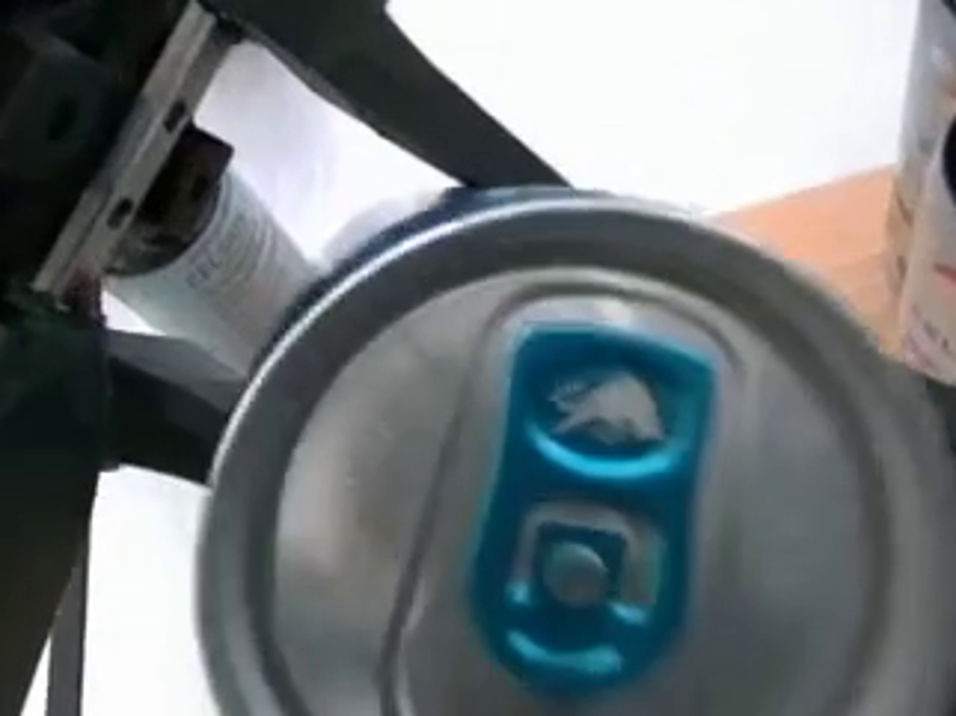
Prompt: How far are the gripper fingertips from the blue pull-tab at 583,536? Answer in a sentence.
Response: The blue pull-tab at 583,536 sits 1.5 inches from the gripper's fingertips.

